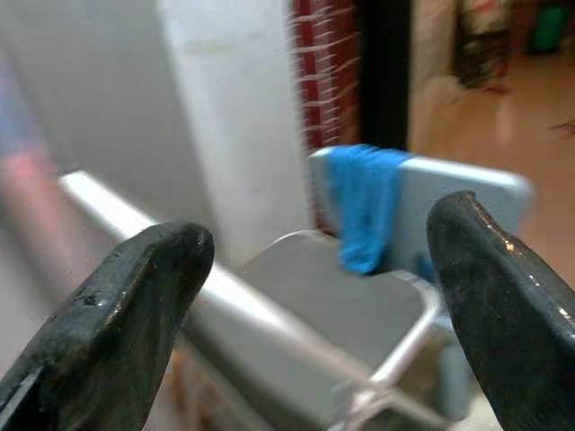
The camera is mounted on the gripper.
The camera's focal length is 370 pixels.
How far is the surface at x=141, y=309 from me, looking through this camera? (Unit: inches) 2.7 in
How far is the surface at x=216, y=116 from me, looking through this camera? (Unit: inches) 34.6 in
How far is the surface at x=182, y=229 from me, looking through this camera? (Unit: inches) 3.6 in
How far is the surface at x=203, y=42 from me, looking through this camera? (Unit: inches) 32.0 in
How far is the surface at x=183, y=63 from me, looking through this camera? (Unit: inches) 33.8 in
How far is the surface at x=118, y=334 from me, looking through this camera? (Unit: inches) 2.4 in
